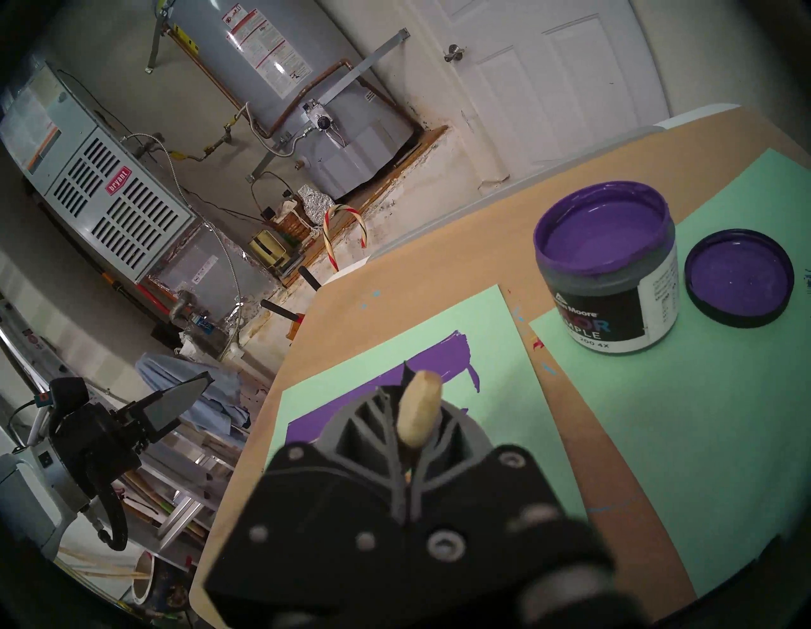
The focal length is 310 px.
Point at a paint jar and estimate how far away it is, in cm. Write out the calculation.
Pixel: (606, 239)
Endpoints: (543, 277), (676, 259)
Size in the image = sqrt((676 - 543)^2 + (277 - 259)^2) = 134 px
Physical size ≈ 6.5 cm
Depth = focal length * physical size / size in the image = 310 * 6.5 / 134 = 15.0 cm
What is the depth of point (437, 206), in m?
1.58
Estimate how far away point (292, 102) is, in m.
1.25
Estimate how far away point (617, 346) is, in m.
0.16
